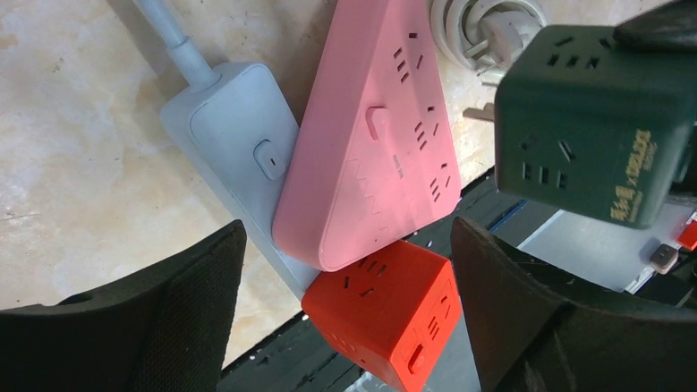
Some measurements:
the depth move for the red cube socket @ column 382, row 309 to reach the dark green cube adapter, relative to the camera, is closer
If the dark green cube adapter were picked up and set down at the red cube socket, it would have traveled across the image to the left.
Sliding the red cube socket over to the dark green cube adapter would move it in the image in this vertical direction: up.
